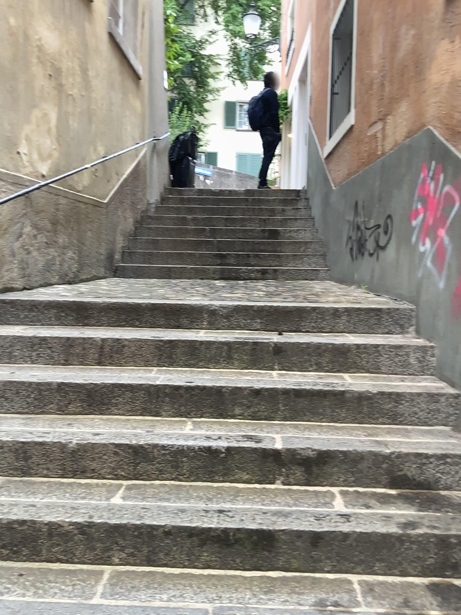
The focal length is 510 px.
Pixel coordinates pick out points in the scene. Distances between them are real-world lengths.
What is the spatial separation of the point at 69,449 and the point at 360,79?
319 centimetres

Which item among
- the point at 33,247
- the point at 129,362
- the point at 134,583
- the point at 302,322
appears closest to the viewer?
the point at 134,583

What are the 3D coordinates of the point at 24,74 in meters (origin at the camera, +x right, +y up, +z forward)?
(-1.36, 1.49, 3.37)

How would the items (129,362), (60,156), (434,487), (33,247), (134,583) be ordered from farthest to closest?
1. (60,156)
2. (33,247)
3. (129,362)
4. (434,487)
5. (134,583)

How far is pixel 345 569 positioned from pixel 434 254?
171 centimetres

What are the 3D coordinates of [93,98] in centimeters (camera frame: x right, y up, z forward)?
(-126, 188, 474)

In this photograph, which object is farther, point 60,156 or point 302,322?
point 60,156

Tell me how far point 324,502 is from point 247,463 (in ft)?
1.08

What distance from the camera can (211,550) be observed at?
68.2 inches

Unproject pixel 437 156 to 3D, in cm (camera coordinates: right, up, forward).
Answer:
(114, 80, 281)

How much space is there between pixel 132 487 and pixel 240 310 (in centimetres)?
127

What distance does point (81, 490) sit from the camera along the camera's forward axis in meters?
1.93

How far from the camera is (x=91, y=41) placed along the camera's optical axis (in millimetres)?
4625

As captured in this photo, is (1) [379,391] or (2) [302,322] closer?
(1) [379,391]

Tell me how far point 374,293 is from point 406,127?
1087 millimetres

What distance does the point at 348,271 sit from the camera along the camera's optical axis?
168 inches

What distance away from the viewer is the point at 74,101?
427 cm

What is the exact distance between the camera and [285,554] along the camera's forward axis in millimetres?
1722

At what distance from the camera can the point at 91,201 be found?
462 cm

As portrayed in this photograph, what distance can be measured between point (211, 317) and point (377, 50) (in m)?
2.23

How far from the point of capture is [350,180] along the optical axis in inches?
162

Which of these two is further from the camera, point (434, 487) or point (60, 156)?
point (60, 156)

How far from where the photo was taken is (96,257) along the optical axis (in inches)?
189
